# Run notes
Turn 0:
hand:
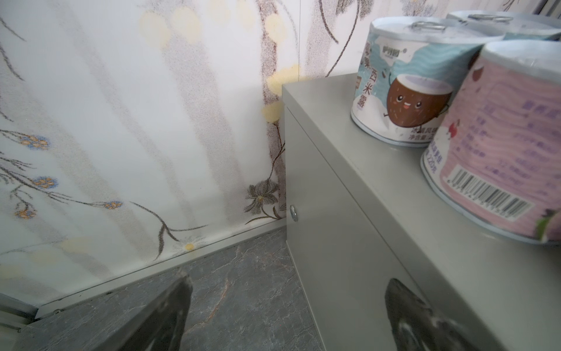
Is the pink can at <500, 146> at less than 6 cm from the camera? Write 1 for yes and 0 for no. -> 0
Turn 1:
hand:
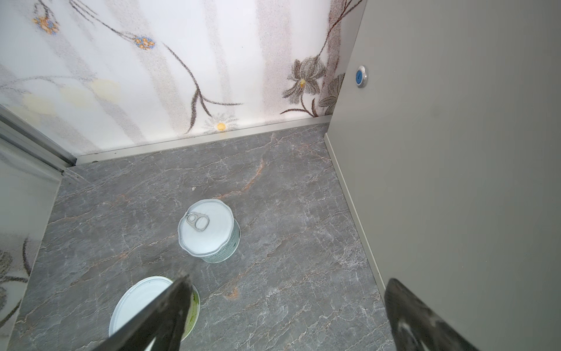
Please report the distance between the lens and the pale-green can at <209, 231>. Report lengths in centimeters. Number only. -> 27.1
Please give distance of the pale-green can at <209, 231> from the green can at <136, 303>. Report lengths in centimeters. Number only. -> 10.4
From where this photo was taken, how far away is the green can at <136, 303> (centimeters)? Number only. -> 22.6
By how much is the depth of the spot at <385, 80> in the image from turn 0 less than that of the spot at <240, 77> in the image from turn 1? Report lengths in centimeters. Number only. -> 24.3
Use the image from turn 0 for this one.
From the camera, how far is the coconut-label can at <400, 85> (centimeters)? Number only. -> 12.1
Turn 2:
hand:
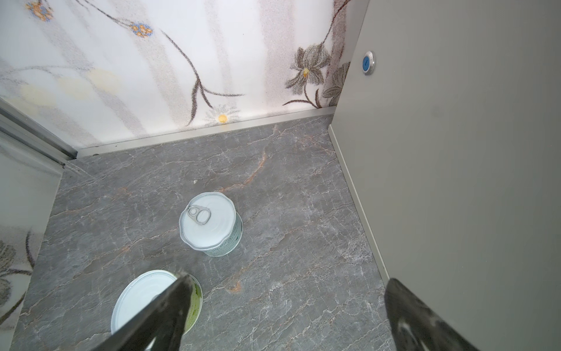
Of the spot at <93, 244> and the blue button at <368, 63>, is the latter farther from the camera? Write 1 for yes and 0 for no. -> 0
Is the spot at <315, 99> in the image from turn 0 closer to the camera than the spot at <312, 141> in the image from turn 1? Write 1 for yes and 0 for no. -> 1
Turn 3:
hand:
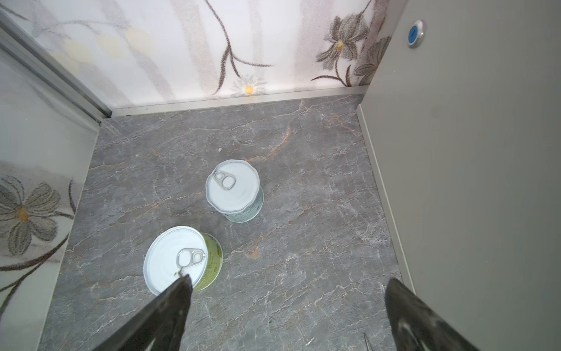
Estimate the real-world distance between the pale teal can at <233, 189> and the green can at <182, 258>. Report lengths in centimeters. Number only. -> 10.0
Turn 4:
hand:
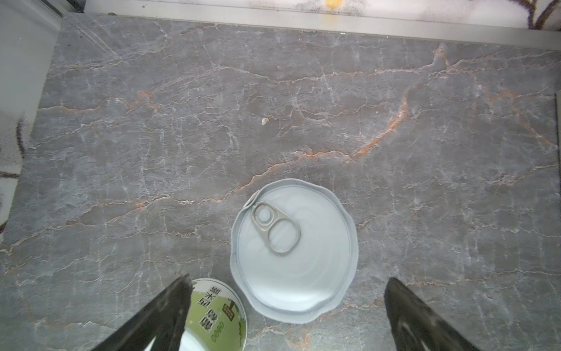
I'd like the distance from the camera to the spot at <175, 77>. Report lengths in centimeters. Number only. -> 19.7
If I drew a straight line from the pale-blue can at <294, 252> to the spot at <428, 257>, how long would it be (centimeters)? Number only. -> 13.2
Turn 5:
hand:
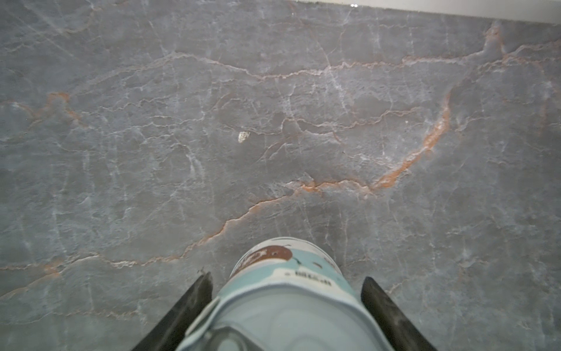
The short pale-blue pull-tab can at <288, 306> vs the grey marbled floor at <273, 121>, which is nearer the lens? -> short pale-blue pull-tab can
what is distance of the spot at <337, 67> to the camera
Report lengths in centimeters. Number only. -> 13.3
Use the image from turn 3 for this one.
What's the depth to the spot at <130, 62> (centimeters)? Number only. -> 34.3
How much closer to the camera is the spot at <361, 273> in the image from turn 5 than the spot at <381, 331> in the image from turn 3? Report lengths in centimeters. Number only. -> 14.3
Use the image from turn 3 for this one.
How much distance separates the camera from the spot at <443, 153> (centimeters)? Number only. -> 20.3
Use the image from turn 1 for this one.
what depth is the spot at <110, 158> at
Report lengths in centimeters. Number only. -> 40.0
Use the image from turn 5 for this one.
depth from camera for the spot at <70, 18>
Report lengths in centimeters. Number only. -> 13.4
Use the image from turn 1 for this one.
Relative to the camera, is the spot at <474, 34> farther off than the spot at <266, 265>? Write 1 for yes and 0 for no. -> 0
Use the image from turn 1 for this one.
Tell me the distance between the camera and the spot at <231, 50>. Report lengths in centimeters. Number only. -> 32.9
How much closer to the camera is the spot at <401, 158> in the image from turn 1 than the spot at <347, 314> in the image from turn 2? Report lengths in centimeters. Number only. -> 6.0
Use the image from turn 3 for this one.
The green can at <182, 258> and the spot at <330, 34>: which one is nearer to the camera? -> green can at <182, 258>
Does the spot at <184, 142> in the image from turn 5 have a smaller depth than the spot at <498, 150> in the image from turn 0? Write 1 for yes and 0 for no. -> 0
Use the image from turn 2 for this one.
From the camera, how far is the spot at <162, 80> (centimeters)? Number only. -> 33.8
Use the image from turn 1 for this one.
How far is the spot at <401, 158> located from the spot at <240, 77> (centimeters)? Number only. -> 30.6
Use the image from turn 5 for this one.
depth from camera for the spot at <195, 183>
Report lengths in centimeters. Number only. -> 12.3
